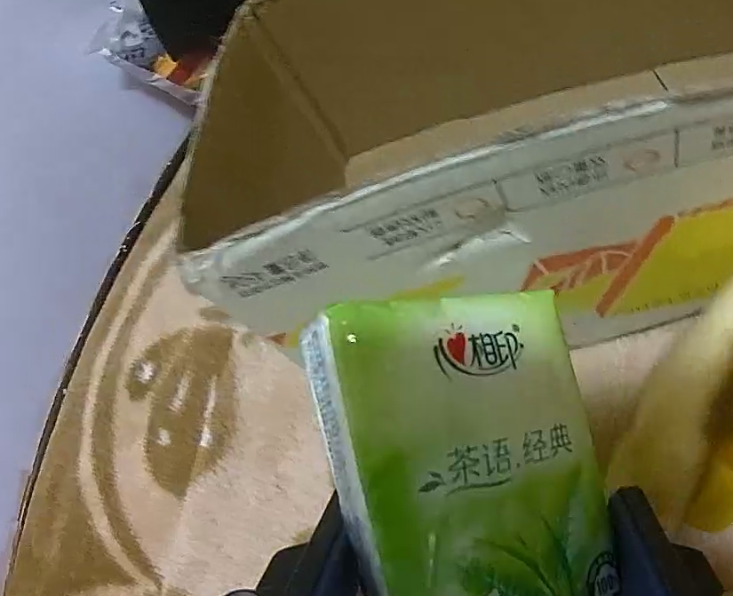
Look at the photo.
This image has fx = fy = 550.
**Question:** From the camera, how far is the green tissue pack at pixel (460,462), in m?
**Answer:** 0.090

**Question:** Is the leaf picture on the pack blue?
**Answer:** No, it's green.

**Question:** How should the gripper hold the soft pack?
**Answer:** Gently by its sides, without crushing it.

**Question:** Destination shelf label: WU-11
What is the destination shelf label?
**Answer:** The destination shelf label is WU-11.

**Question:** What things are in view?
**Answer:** Tissue pack, open cardboard box, patterned fabric, clear plastic wrapper, yellow item, black gripper fingers.

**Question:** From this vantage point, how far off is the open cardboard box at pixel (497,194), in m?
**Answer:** 0.116

